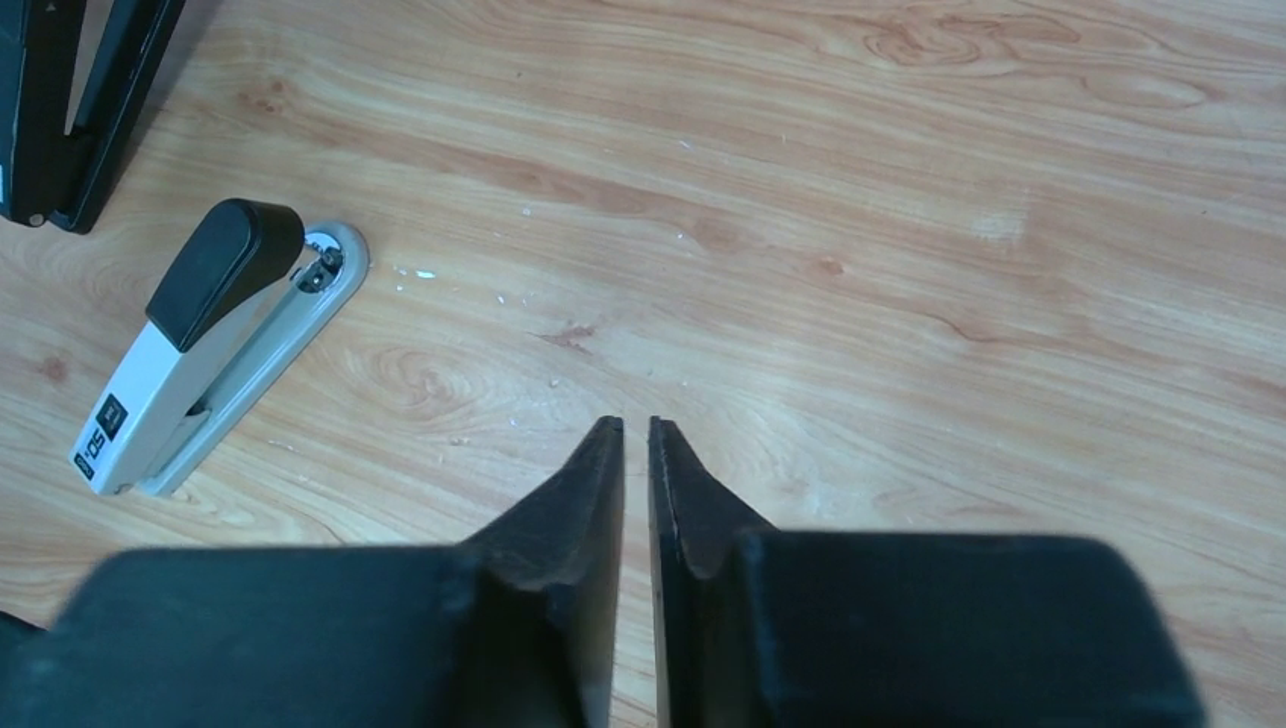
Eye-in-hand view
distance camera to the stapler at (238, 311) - 10.2 in.
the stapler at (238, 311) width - 2.4 in.
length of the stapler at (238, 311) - 5.6 in.
